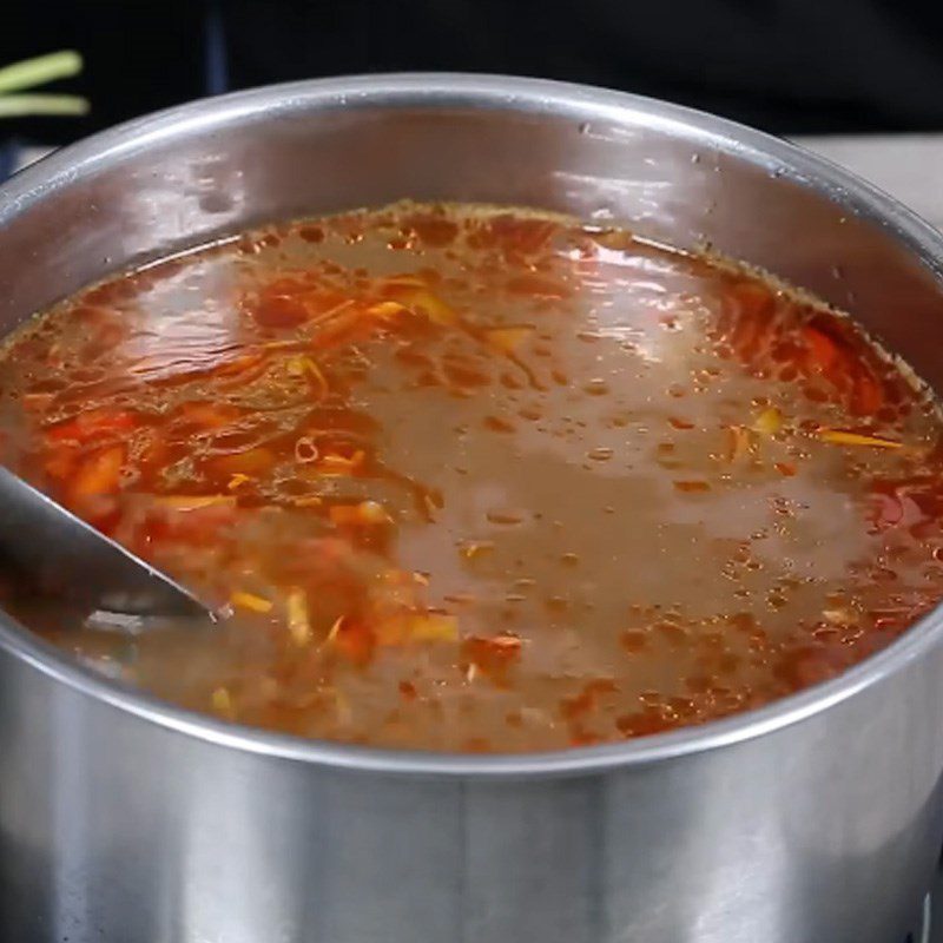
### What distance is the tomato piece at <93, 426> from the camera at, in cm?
It's about 94.3cm away.

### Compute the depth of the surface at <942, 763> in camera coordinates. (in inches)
The surface at <942, 763> sits about 32.2in away.

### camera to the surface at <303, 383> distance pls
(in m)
Close to 0.963m.

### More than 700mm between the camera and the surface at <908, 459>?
Yes

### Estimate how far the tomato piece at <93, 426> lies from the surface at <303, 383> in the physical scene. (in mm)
Best guess: 71mm.

